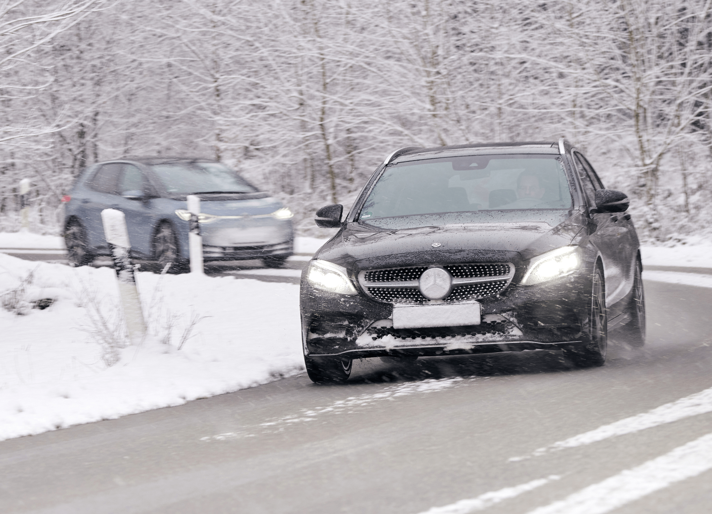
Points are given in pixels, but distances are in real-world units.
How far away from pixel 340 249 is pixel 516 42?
2895 centimetres

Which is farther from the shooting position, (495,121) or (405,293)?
(495,121)

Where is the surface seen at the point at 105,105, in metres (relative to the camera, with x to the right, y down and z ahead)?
(-6.81, -4.11, 56.44)

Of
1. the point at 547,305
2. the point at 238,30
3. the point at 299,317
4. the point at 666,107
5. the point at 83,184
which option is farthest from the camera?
the point at 238,30

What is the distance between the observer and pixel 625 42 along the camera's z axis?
125 feet

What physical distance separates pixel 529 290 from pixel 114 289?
1215 cm

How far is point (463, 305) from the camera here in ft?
40.5

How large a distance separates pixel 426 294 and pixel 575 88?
27552mm

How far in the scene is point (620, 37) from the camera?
125ft

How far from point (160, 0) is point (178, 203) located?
26.1 meters

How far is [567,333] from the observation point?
41.0 ft

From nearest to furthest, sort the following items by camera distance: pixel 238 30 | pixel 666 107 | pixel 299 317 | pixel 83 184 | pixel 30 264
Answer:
pixel 299 317 → pixel 30 264 → pixel 83 184 → pixel 666 107 → pixel 238 30

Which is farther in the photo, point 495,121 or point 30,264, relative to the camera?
point 495,121

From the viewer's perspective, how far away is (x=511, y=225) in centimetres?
1348

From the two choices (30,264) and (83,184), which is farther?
(83,184)

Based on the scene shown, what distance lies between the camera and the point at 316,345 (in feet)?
42.5

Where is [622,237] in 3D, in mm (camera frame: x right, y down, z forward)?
(2032, -151, 15836)

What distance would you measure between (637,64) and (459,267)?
25.5 m

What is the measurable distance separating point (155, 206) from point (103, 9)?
8.74 metres

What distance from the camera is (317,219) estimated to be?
15.1 m

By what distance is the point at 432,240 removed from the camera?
42.6ft

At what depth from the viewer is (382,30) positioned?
4284cm

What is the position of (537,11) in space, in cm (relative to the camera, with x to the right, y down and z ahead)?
(361, -490, 4137)
